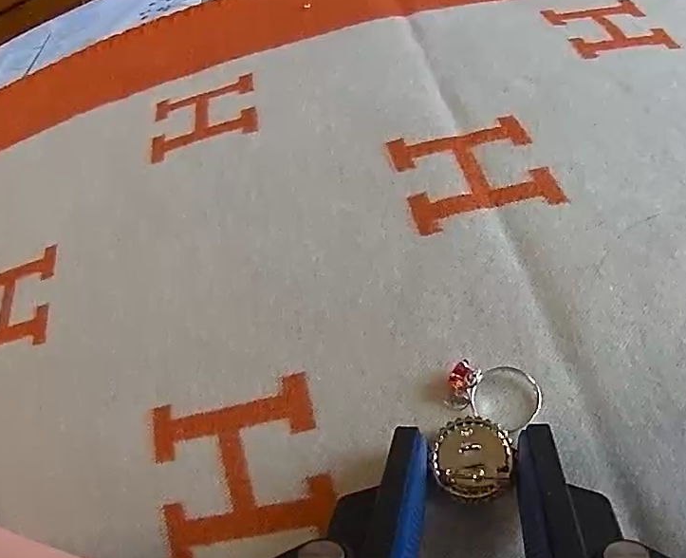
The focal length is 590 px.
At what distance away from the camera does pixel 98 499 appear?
14.0 centimetres

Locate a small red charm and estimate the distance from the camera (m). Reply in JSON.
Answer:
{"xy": [458, 378], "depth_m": 0.132}

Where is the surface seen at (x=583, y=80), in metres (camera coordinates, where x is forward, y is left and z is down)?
(0.194, -0.086, -0.075)

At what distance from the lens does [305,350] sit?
15.2 cm

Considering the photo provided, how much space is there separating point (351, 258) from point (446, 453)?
0.07 m

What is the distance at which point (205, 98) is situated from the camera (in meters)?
0.24

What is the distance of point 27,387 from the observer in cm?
16.8

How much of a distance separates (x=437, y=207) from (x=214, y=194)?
0.08 meters

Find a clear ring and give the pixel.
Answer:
[509, 394]

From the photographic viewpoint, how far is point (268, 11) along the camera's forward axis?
0.895ft

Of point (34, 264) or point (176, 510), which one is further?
point (34, 264)

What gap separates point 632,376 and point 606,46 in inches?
5.76

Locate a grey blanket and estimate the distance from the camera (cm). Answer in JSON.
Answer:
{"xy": [656, 188], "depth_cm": 15.8}

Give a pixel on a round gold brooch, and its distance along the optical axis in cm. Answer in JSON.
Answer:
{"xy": [472, 463], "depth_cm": 11.8}

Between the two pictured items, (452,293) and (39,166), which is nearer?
(452,293)

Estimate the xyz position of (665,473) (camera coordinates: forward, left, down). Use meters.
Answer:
(0.111, -0.071, 0.044)

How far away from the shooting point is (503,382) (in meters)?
0.13

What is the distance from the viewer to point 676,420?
0.12 metres

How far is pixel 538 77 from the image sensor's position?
0.655 feet

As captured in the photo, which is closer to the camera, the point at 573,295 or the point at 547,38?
the point at 573,295

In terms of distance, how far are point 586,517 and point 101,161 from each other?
0.726 feet
